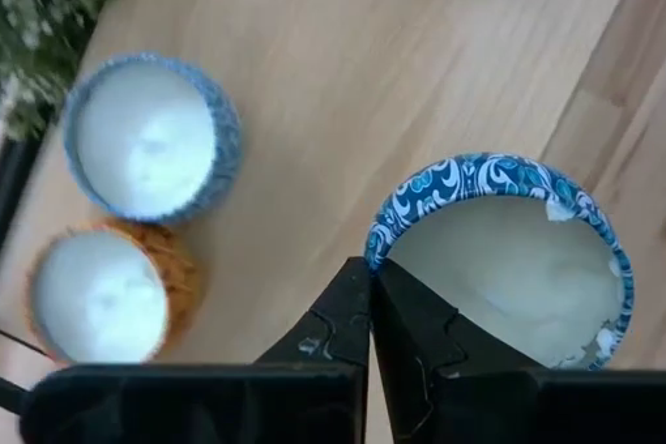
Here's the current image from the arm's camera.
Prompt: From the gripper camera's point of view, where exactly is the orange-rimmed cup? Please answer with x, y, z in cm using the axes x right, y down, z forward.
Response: -7.9, 2.8, 15.4

